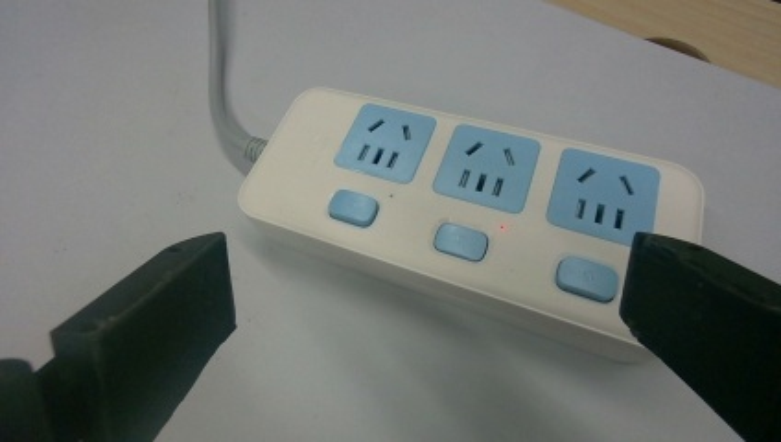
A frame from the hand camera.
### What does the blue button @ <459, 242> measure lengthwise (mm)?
17 mm.

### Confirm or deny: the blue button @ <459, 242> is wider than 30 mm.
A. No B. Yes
A. No

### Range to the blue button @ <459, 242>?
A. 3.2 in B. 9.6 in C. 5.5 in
C. 5.5 in

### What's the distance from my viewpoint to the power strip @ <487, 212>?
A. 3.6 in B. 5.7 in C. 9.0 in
B. 5.7 in

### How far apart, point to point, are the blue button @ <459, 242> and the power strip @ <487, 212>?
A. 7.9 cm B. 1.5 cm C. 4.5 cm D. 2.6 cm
B. 1.5 cm

